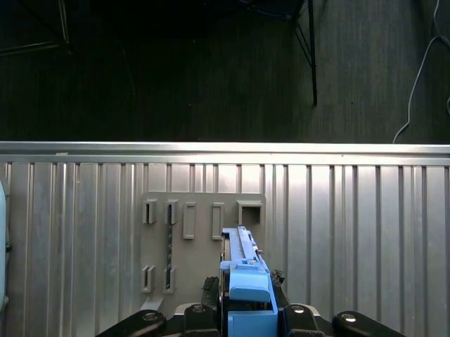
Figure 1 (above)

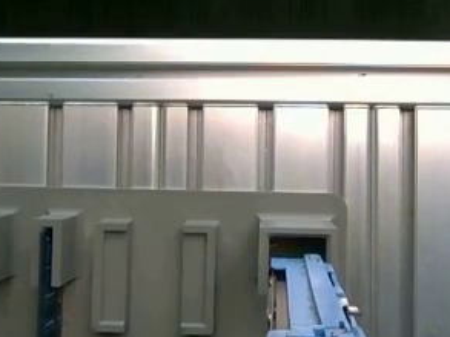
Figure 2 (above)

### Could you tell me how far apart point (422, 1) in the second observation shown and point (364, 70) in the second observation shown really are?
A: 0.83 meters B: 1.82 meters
A

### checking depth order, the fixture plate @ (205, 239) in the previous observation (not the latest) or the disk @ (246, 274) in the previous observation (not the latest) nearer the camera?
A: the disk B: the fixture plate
A

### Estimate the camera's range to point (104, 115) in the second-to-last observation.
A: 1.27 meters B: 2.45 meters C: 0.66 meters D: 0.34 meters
A

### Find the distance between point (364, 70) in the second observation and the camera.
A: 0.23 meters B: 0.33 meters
B

